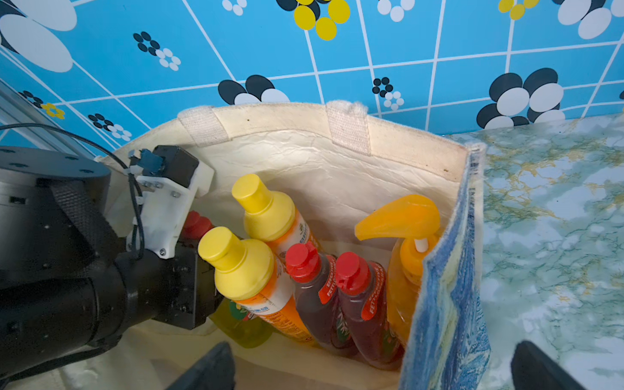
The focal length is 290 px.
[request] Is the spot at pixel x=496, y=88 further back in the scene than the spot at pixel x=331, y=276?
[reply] yep
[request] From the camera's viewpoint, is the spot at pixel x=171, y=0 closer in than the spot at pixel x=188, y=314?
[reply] nope
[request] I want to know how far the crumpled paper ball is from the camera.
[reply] not visible
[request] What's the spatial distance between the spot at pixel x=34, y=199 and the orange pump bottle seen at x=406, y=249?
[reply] 0.226 m
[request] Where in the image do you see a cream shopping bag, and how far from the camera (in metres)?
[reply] x=339, y=151, 0.238 m
